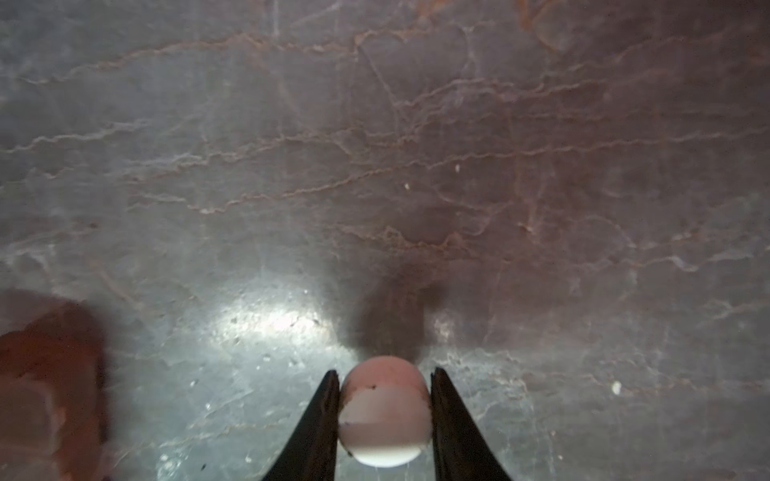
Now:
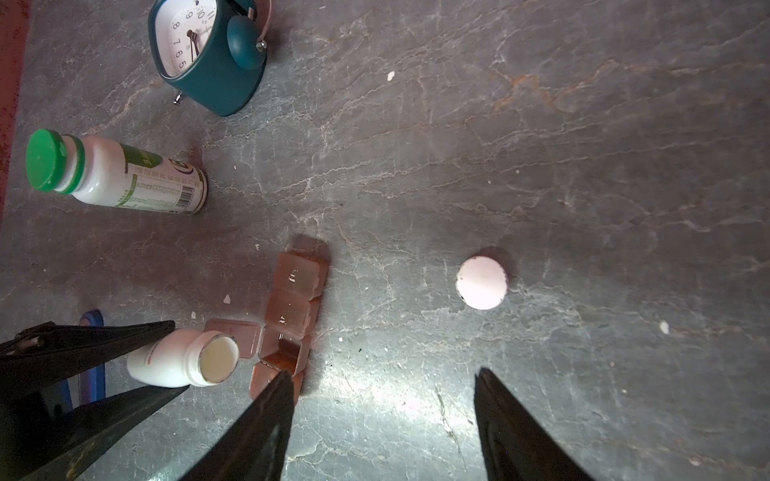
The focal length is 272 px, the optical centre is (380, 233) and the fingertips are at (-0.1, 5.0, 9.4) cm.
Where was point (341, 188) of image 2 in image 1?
[82, 186]
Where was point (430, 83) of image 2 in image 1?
out of view
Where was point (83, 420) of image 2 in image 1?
out of view
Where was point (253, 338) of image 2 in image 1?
out of view
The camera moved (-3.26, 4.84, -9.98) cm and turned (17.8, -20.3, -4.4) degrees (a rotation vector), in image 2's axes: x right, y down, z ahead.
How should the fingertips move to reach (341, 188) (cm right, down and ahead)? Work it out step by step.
In image 1: (82, 186)
Lens distortion: small
Without the rotation = (82, 186) rotated by (-17.8, 20.3, 4.4) degrees = (242, 259)
Parallax in x = 242 − 341 = -99 px
Pixels from centre = 242 − 380 = -138 px
Depth = (focal length × move right − pixels from centre × move ahead) ÷ parallax = (272 × (-3.26) − (-138) × (-9.98)) ÷ (-99) = (-886.72 − 1377.24) ÷ (-99) = -2263.96 ÷ (-99) = 22.9 cm
Right of the camera ≈ -3.3 cm
Down from the camera ≈ -3.6 cm
From the fingertips = (right, down, depth) − fingertips = (-3.3, -3.6, 22.9) − (-0.1, 5.0, 9.4) = (-3.2, -8.6, 13.5) cm
Would closing now pinch that exact spot? no
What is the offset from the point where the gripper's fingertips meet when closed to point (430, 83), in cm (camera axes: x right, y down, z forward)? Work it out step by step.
In image 1: out of view, so can't triangulate
Depth ≈ 20.4 cm
Right of the camera ≈ 3.8 cm
Down from the camera ≈ -10.6 cm
From the fingertips = (right, down, depth) − fingertips = (3.8, -10.6, 20.4) − (-0.1, 5.0, 9.4) = (3.9, -15.6, 11.0) cm
Would closing now pinch that exact spot? no
